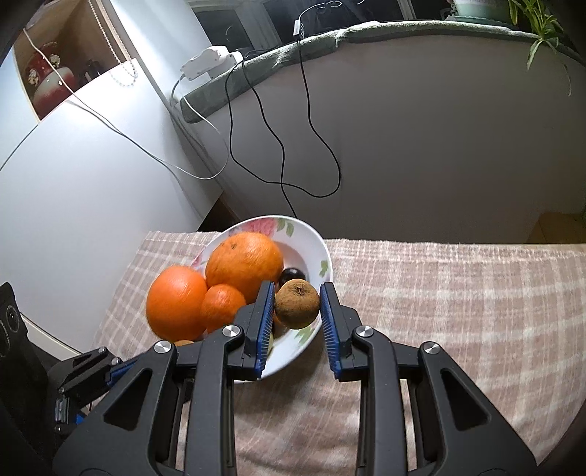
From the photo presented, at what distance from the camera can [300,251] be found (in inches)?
8.57

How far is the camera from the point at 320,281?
0.18 metres

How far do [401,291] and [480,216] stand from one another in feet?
1.48

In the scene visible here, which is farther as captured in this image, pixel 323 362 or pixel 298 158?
pixel 298 158

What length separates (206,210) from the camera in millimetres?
627

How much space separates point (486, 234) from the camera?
44.0 cm

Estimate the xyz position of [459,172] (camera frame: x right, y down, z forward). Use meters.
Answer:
(0.348, -0.125, 0.369)

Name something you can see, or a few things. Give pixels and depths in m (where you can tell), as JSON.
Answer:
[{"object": "white flowered plate", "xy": [322, 253], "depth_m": 0.193}, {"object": "dark round fruit", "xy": [292, 275]}, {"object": "beige checked cloth", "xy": [440, 293], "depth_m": 0.156}, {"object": "similar brown fruit", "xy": [297, 304], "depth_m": 0.111}]

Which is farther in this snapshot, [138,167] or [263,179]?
[263,179]

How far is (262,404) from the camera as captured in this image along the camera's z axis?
149 millimetres

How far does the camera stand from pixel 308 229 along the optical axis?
215 mm

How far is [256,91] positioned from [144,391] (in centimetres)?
46.7

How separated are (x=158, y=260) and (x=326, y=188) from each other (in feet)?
1.33

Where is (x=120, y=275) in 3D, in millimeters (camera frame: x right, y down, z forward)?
(-389, 98, 389)

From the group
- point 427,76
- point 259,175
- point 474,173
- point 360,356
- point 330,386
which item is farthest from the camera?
point 259,175

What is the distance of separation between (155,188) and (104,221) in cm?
16.1

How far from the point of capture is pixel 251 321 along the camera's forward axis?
8.5 centimetres

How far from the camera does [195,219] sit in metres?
0.59
